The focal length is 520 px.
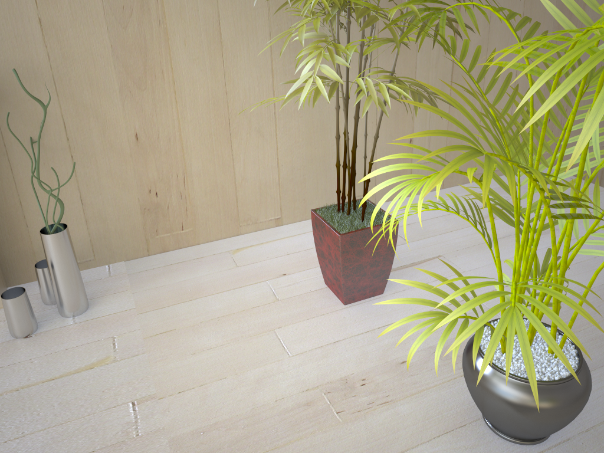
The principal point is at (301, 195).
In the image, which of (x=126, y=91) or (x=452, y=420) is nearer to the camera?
(x=452, y=420)

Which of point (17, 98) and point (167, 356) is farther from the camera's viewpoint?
point (17, 98)

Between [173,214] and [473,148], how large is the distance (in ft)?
4.69

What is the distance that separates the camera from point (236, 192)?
6.63 feet

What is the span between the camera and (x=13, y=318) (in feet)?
4.95

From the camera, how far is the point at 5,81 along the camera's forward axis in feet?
5.19

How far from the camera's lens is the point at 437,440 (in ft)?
3.78

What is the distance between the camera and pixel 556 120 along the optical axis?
1.06m

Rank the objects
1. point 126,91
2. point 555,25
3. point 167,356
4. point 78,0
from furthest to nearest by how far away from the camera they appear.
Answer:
point 555,25, point 126,91, point 78,0, point 167,356

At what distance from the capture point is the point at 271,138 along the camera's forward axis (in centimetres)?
200

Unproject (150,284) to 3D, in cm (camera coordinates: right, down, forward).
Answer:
(-52, 30, 178)

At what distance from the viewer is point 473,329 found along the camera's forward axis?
0.85m

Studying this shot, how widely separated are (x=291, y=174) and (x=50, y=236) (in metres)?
0.92

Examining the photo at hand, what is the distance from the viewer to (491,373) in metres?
1.07

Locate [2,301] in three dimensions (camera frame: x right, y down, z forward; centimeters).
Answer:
(-86, 30, 150)

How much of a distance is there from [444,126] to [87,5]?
4.93 feet

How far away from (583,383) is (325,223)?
773mm

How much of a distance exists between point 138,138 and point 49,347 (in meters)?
0.72

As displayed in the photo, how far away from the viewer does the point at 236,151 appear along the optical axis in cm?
196

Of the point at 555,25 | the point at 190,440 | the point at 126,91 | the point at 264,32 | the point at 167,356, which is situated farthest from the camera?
the point at 555,25

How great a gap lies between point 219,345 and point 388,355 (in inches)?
18.6

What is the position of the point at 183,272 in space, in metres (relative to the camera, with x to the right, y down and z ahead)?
(-0.42, 0.27, 1.84)

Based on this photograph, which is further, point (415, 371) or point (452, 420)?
point (415, 371)
